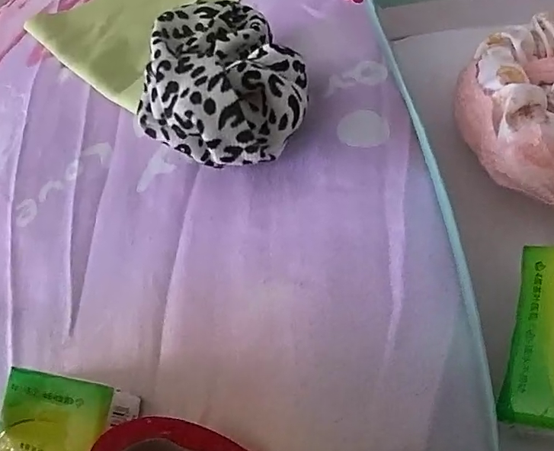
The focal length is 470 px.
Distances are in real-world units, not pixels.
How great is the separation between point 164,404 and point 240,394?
2.6 cm

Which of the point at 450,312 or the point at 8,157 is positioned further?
the point at 8,157

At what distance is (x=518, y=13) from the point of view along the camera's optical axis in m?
0.169

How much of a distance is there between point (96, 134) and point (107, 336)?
10.3cm

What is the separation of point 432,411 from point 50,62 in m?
0.276

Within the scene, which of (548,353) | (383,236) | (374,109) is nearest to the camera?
(548,353)

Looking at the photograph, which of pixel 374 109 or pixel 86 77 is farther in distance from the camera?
pixel 86 77

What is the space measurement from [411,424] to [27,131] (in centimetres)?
23.2

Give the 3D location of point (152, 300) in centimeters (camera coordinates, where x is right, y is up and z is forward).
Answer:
(-4.3, -2.5, 15.6)

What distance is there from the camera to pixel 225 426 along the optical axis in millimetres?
129

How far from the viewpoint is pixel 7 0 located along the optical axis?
383mm

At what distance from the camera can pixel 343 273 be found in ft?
0.470

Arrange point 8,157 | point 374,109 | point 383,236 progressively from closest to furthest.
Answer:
1. point 383,236
2. point 374,109
3. point 8,157

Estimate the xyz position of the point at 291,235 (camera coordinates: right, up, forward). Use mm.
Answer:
(5, -3, 154)

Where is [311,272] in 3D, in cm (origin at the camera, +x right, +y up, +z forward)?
(1.1, -1.4, 14.6)

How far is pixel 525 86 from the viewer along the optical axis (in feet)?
0.392

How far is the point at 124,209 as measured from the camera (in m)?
0.180

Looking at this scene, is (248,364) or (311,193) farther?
(311,193)

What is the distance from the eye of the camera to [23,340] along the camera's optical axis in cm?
16.4

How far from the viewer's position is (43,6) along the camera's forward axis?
0.308m

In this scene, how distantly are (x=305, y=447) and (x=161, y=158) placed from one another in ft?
0.410

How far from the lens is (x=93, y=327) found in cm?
15.8

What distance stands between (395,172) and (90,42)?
195mm
